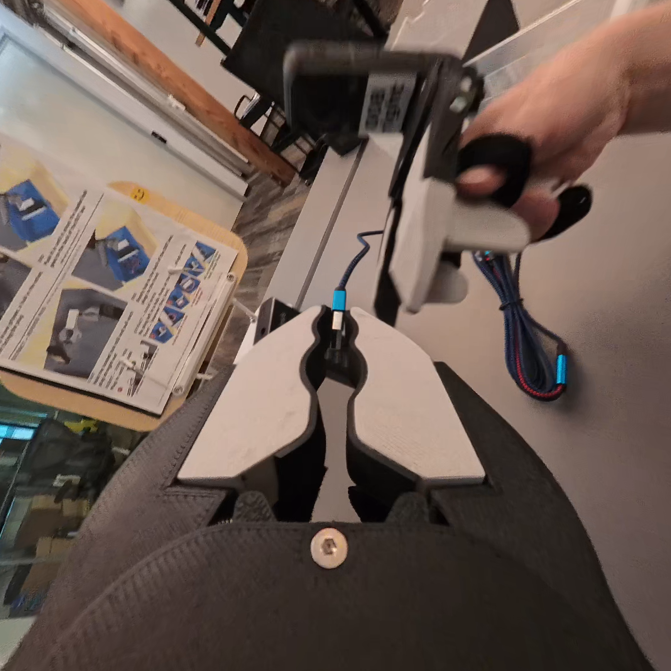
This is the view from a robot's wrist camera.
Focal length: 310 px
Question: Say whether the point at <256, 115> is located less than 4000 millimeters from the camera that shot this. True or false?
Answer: true

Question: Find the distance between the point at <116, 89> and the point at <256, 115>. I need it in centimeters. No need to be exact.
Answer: about 230 centimeters

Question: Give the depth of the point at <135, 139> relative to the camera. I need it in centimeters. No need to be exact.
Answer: about 343 centimeters

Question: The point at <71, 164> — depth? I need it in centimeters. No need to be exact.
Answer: about 314 centimeters

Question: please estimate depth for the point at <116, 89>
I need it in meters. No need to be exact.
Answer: about 3.25 meters

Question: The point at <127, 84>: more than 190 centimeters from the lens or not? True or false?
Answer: true

